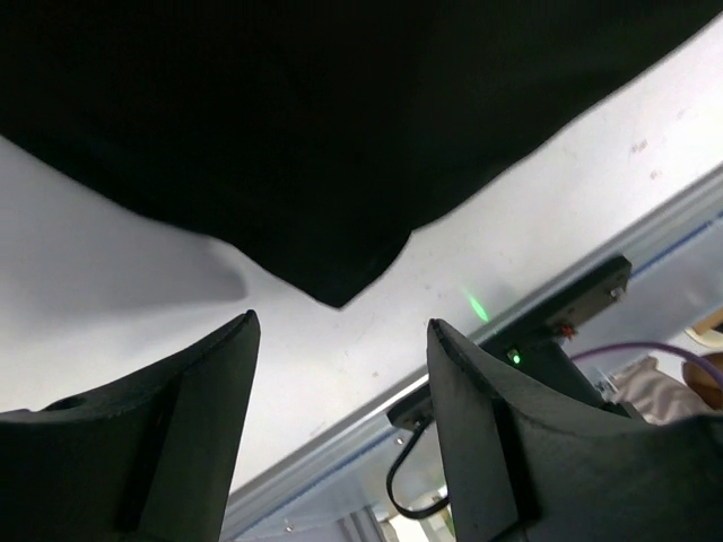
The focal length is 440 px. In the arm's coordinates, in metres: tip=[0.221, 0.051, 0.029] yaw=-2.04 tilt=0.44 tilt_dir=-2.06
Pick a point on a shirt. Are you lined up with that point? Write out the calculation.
Shirt: at (337, 291)
Where the gripper would land: (323, 289)
Error right in the image ≈ 0.005 m
Error up in the image ≈ -0.004 m
Image right, in the arm's axes = (cos(yaw), sin(yaw)) = (cos(-2.04), sin(-2.04)) = (-0.452, -0.892)
Image up, in the arm's axes = (-sin(yaw), cos(yaw)) = (0.892, -0.452)
Move = error right × image right + error up × image up = 0.005 × (-0.452, -0.892) + (-0.004) × (0.892, -0.452) = (-0.006, -0.003) m
New position = tip + move = (0.221, 0.051) + (-0.006, -0.003) = (0.215, 0.048) m
Length of the move = √((-0.006)² + (-0.003)²) = 0.007 m
Lined up (within 0.02 m)? 0.007 < 0.02, so yes
